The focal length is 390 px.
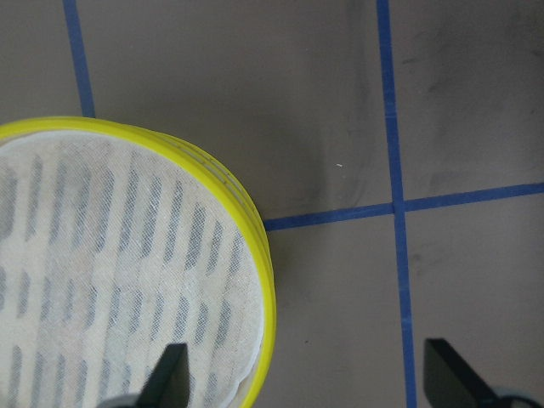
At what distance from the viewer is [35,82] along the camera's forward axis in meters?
0.30

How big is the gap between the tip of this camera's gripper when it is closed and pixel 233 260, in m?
0.10

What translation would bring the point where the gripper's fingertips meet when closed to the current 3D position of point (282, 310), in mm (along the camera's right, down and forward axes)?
(-6, 35, 182)

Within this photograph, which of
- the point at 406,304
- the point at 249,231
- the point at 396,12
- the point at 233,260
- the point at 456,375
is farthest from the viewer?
the point at 406,304

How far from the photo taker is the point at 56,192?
22.9cm

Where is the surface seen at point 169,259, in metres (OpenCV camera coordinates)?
(-0.066, 0.036, 0.243)

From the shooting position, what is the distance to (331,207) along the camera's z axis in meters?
0.33

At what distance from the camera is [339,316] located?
0.35m

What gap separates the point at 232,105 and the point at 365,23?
0.12 meters

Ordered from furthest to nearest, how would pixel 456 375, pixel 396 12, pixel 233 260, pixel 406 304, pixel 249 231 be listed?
pixel 406 304
pixel 396 12
pixel 233 260
pixel 249 231
pixel 456 375

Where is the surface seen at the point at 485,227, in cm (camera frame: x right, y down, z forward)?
(18.3, 2.3, 34.5)

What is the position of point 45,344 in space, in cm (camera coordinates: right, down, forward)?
(-14.5, 8.9, 24.4)

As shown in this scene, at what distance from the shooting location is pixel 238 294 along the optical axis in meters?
0.25

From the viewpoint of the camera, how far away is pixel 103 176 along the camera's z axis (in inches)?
9.02

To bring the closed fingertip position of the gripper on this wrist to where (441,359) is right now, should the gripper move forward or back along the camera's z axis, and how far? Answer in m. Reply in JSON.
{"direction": "back", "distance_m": 0.029}

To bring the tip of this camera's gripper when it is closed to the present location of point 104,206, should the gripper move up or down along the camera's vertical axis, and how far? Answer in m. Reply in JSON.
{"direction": "up", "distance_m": 0.057}

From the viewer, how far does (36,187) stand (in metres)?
0.23

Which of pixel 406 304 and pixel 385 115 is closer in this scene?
pixel 385 115

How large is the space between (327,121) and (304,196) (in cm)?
6.4

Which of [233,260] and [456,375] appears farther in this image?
[233,260]

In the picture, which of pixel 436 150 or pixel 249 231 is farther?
pixel 436 150

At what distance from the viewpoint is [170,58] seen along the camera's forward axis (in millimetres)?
306

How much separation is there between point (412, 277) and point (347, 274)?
0.193 feet

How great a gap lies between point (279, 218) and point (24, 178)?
0.18 meters

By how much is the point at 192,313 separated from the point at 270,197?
11.9 centimetres

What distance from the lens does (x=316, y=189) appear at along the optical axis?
0.33 m

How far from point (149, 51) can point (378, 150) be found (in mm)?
200
